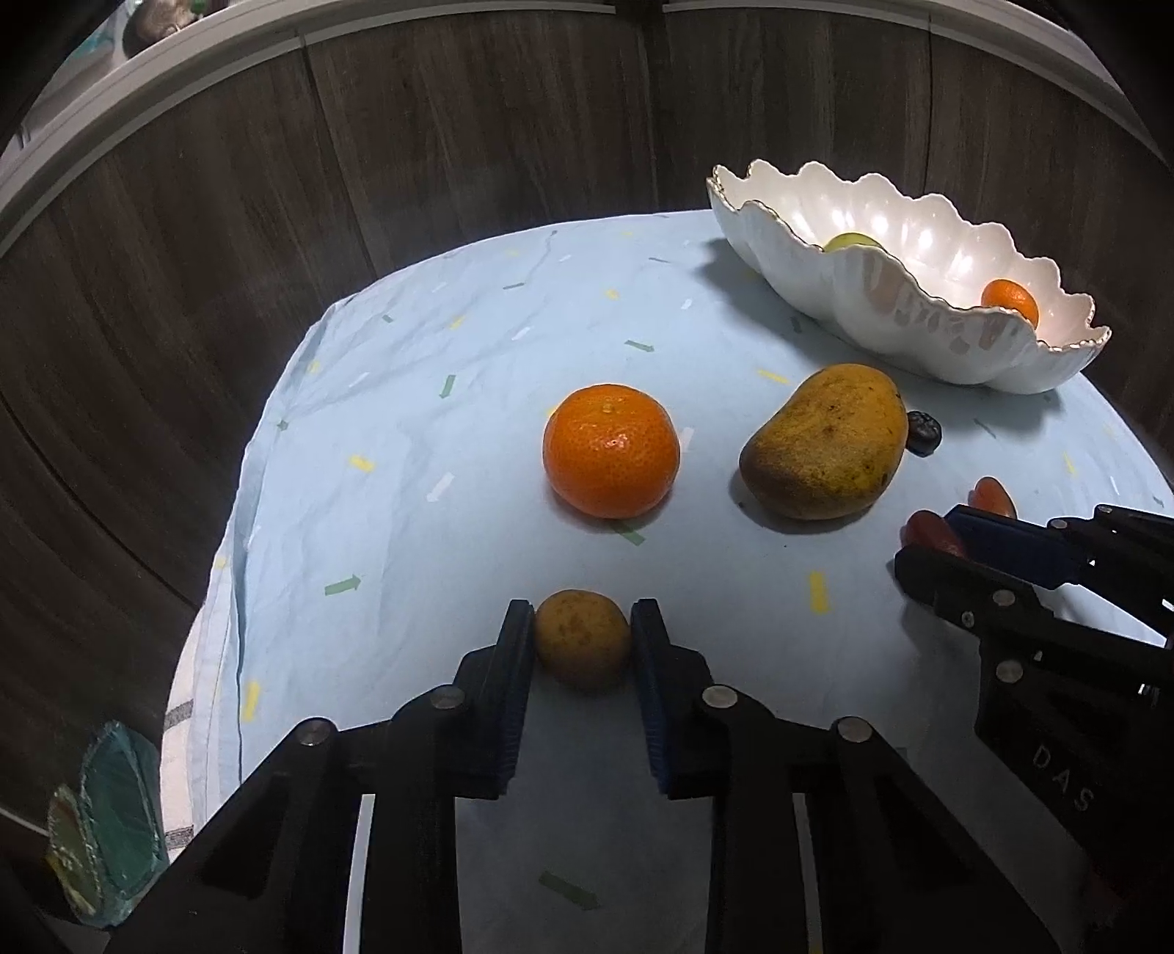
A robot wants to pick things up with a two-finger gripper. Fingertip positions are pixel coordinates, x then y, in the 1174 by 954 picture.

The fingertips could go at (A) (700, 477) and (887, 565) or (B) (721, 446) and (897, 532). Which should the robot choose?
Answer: B

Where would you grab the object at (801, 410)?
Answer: [[756, 412], [905, 516]]

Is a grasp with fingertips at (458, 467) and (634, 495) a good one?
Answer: No

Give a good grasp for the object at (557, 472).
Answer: [[517, 478], [706, 466]]

